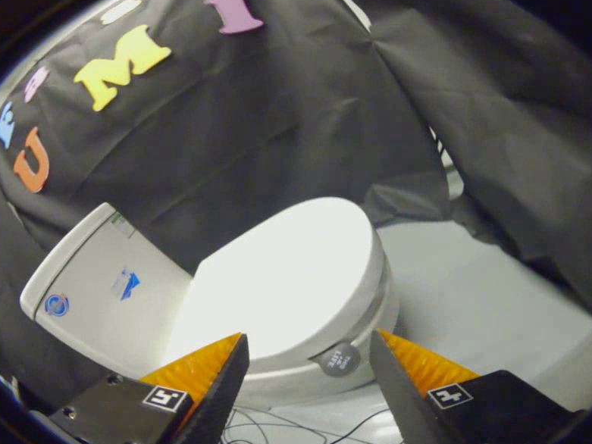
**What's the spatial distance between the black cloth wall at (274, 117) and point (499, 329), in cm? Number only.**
106.9

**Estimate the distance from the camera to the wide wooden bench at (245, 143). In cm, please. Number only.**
wide wooden bench not visible

